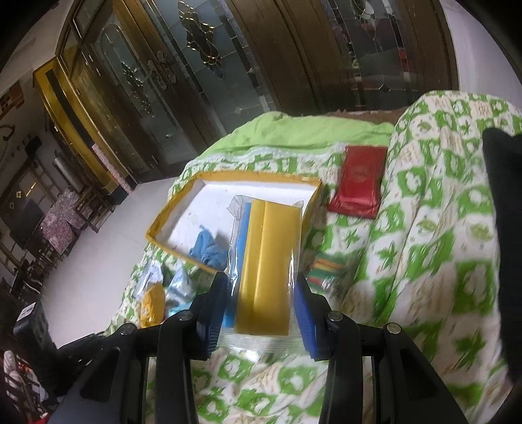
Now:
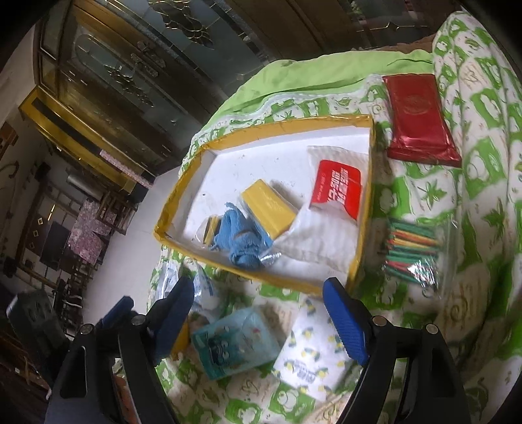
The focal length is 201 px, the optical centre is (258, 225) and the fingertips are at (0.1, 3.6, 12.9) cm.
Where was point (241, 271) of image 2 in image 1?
[211, 269]
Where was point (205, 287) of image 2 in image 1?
[185, 278]
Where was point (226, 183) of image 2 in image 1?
[209, 208]
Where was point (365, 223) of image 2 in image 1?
[297, 252]
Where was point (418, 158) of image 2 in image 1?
[348, 212]
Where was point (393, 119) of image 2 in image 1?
[339, 182]
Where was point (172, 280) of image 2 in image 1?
[155, 274]
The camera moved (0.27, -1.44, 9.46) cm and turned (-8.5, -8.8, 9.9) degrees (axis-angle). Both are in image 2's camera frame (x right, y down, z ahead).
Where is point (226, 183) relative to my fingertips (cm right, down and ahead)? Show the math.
Match in image 1: (209, 208)
Lens distortion: small
With the camera's turn undone = (209, 208) rotated by (8.5, 8.8, -9.9) degrees = (235, 184)
Parallax in x = 235 - 226 = 9 px, too small to triangulate
Depth by eye ≈ 31.0 cm
Right of the camera ≈ -5.0 cm
Down from the camera ≈ -6.7 cm
From the fingertips = (right, down, depth) - fingertips = (-5.0, -6.7, 31.0) - (0.1, 3.6, 12.9) = (-5.1, -10.3, 18.1) cm
Between the fingers? no
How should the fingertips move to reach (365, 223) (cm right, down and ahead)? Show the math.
Match in image 1: (297, 252)
Lens distortion: too large to triangulate
Depth by eye ≈ 12.2 cm
Right of the camera ≈ 7.2 cm
Down from the camera ≈ -0.1 cm
From the fingertips = (right, down, depth) - fingertips = (7.2, -0.1, 12.2) - (0.1, 3.6, 12.9) = (7.1, -3.7, -0.7) cm
Between the fingers? no
